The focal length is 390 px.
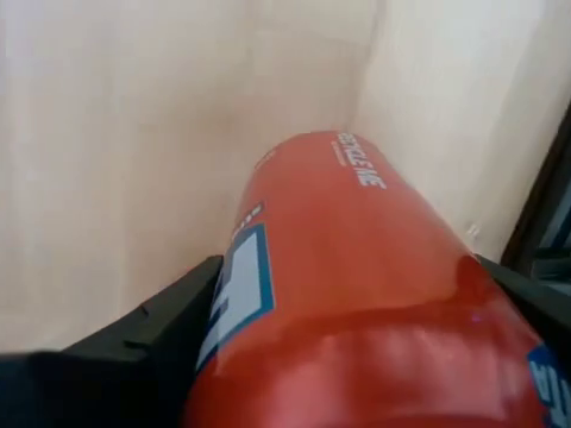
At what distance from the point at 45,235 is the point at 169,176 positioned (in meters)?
0.072

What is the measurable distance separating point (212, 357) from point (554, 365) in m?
0.061

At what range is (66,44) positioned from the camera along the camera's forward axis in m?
0.165

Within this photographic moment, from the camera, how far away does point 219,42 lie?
0.548ft

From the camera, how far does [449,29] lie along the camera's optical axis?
168mm

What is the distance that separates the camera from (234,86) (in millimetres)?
175

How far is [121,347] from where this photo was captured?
0.062m

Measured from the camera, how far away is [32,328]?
22.7cm

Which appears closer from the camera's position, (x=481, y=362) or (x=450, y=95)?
(x=481, y=362)

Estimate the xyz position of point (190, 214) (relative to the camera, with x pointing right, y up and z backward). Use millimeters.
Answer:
(-48, 0, -201)

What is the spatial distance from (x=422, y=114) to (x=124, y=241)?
163mm

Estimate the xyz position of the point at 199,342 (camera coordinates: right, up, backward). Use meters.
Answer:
(-0.017, -0.026, -0.079)

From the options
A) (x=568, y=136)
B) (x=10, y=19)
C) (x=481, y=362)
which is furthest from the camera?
(x=568, y=136)

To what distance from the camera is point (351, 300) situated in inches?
2.54

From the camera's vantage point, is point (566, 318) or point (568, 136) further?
point (568, 136)

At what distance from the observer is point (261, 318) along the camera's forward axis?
68 mm

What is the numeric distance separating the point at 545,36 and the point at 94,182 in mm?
221

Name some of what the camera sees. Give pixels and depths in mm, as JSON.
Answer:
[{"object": "red can", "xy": [359, 285], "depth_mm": 67}]
